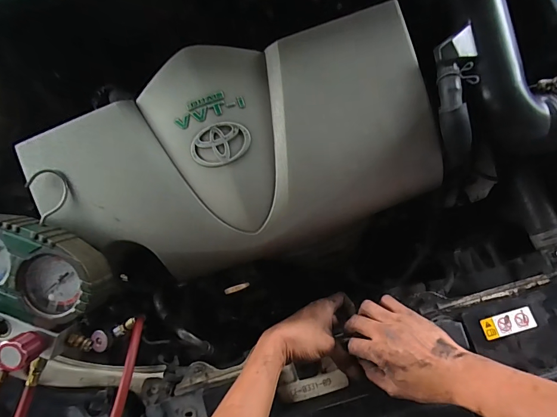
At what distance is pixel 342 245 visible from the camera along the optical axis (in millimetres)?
605

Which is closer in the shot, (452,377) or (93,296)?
(452,377)

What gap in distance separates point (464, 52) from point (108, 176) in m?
0.424

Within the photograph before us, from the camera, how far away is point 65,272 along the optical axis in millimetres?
408

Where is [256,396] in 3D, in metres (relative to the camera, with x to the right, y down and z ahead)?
(-0.023, 0.202, 0.374)

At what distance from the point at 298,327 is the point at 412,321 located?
14.3cm

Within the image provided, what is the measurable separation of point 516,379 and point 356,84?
33.7cm

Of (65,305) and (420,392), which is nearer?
(420,392)

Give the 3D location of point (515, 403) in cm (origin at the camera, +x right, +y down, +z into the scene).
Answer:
(21.8, 18.0, 30.9)

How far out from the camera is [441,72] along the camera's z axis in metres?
0.363

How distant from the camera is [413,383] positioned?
373 mm

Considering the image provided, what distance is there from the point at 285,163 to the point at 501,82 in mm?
248

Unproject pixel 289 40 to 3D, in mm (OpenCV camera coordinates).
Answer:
(12, -185, 376)

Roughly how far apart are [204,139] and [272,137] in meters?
0.077

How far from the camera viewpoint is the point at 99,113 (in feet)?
1.346

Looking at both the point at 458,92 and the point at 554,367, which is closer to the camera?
the point at 458,92

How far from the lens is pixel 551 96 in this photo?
0.369m

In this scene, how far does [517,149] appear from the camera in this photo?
0.383 m

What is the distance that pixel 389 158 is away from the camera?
0.386 m

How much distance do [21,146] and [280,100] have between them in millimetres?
319

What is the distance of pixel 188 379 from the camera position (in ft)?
1.722
